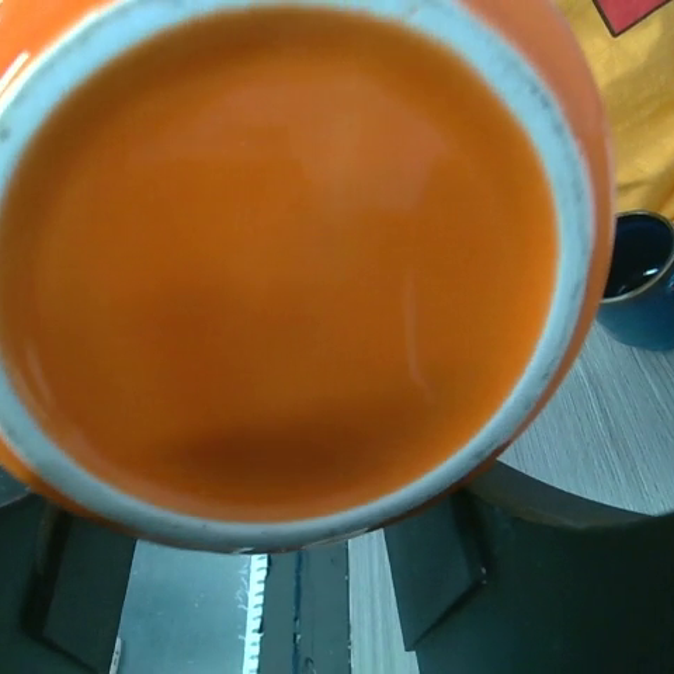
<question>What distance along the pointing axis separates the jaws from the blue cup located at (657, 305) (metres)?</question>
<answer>0.132 m</answer>
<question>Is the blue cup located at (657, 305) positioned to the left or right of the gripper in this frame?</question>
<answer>right</answer>
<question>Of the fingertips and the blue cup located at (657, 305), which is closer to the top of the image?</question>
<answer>the blue cup located at (657, 305)</answer>
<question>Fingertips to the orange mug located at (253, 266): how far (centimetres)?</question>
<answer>8.8 cm</answer>
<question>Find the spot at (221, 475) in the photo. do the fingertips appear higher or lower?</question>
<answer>higher</answer>
